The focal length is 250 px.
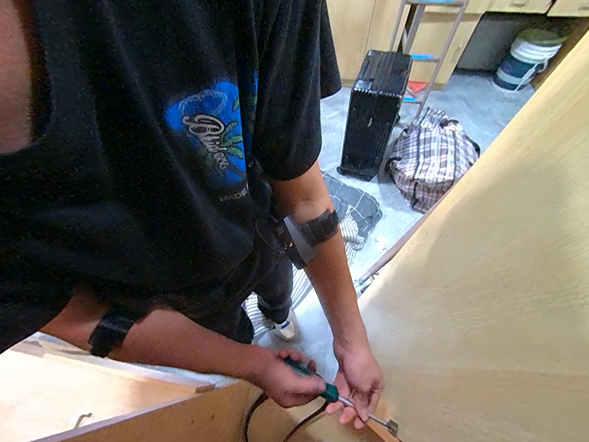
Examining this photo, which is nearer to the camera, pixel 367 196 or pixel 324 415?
pixel 324 415

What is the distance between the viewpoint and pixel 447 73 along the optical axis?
1.990 metres

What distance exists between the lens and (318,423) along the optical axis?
1.001 metres

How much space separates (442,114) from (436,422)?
1.812 m

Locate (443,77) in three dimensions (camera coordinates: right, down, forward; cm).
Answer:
(121.2, -116.5, 201.7)

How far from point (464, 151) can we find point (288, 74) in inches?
63.78

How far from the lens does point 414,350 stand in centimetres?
41.1

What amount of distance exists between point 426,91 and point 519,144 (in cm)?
191.3

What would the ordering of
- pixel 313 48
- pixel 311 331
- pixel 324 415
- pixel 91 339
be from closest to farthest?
pixel 313 48 → pixel 91 339 → pixel 324 415 → pixel 311 331

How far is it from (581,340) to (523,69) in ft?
8.849

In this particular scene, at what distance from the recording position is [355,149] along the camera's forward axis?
157.8 centimetres

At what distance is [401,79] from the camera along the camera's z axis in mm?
1232

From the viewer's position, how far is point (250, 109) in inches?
8.87

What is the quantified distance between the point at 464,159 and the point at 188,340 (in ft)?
5.165

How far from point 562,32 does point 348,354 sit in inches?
104.39

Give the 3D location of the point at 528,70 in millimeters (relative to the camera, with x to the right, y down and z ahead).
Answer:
(1776, -1143, 1885)

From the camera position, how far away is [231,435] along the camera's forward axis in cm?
94.4

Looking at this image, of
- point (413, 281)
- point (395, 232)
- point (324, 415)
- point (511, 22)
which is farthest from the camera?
point (511, 22)

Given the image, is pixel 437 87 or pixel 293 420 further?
pixel 437 87

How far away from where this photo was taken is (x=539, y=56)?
5.966ft

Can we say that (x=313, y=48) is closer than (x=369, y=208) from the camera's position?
Yes

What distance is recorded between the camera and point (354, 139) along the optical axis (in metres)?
1.528

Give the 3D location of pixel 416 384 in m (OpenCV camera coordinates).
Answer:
(0.181, 0.241, 0.367)
